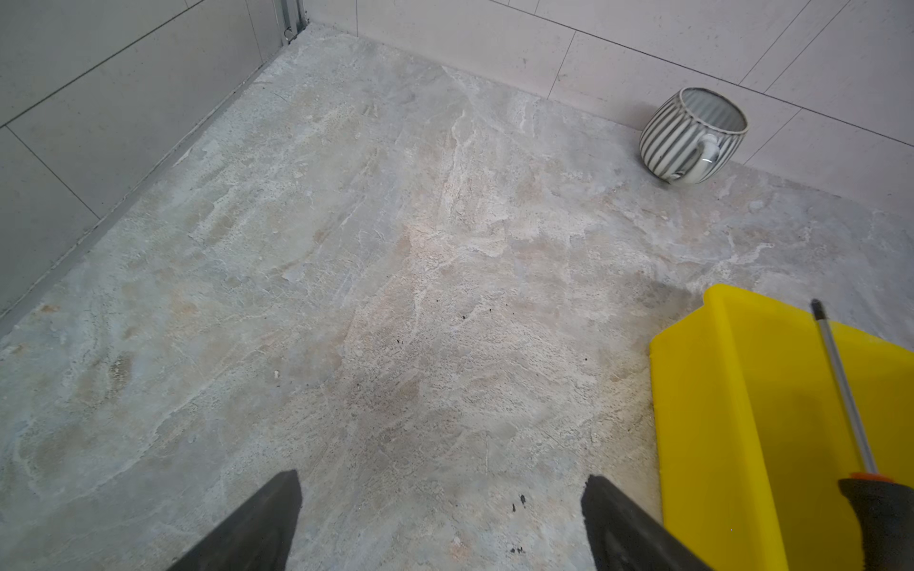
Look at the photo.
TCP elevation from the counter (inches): 4.8
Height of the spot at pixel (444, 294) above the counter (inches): 0.0
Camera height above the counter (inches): 9.0
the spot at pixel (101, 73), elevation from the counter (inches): 1.7
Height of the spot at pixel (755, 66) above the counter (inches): 3.6
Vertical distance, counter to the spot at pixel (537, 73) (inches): 0.6
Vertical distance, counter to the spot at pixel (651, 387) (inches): 0.0
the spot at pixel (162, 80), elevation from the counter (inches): 0.7
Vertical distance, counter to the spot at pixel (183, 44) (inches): 1.2
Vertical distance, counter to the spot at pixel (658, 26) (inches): 3.8
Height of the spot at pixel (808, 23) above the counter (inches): 5.4
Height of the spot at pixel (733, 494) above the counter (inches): 2.2
